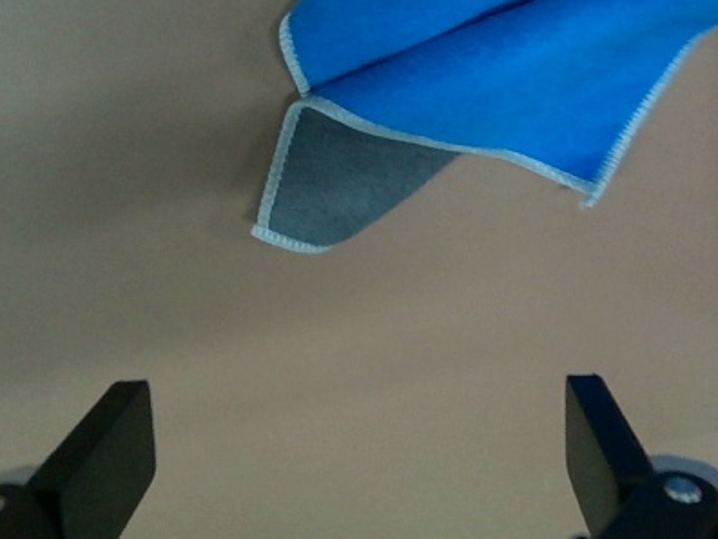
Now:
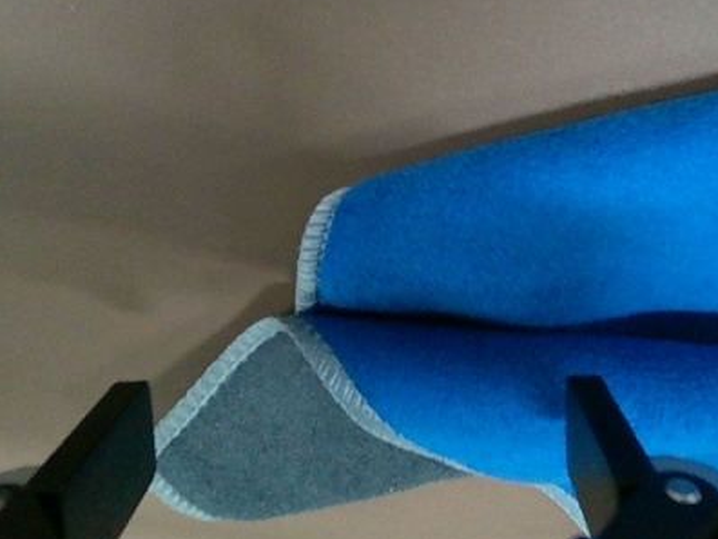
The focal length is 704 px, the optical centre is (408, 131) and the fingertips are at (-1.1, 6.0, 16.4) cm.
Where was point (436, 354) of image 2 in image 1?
[387, 80]
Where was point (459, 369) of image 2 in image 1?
[404, 81]
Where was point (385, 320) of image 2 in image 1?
[351, 75]
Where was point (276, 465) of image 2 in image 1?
[336, 197]
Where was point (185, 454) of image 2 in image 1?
[282, 210]
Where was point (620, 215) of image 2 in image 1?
out of view
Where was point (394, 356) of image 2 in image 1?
[367, 91]
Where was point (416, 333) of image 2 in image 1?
[367, 73]
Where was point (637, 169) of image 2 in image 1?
out of view
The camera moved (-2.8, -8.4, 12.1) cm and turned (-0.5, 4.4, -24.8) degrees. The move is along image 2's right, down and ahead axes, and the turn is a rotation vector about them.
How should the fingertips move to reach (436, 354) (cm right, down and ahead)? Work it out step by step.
In image 1: (387, 80)
Lens distortion: small
Corrected for the turn = (387, 80) rotated by (0.5, -4.4, 24.8) degrees = (359, 58)
Disparity in y = 58 - 354 = -296 px
Pixels from centre = 58 - 131 = -73 px
Depth = (focal length * move down - pixels from centre * move ahead) / disparity = (704 * (-8.4) - (-73) * 12.1) / (-296) = (-5913.6 - (-883.3)) / (-296) = -5030.3 / (-296) = 17.0 cm
Right of the camera = (x - centre x) * depth / focal length = (436 - 408) * 17.0 / 704 = 0.7 cm
Down from the camera = (y - centre y) * depth / focal length = (354 - 131) * 17.0 / 704 = 5.4 cm
From the fingertips = (right, down, depth) - fingertips = (0.7, 5.4, 17.0) - (-1.1, 6.0, 16.4) = (1.8, -0.6, 0.6) cm
Between the fingers? maybe
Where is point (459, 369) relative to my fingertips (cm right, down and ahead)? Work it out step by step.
In image 1: (404, 81)
Lens distortion: small
Corrected for the turn = (404, 81) rotated by (0.5, -4.4, 24.8) degrees = (374, 66)
Disparity in y = 66 - 369 = -303 px
Pixels from centre = 66 - 131 = -65 px
Depth = (focal length * move down - pixels from centre * move ahead) / disparity = (704 * (-8.4) - (-65) * 12.1) / (-303) = (-5913.6 - (-786.5)) / (-303) = -5127.1 / (-303) = 16.9 cm
Right of the camera = (x - centre x) * depth / focal length = (459 - 408) * 16.9 / 704 = 1.2 cm
Down from the camera = (y - centre y) * depth / focal length = (369 - 131) * 16.9 / 704 = 5.7 cm
From the fingertips = (right, down, depth) - fingertips = (1.2, 5.7, 16.9) - (-1.1, 6.0, 16.4) = (2.3, -0.3, 0.5) cm
Between the fingers? maybe
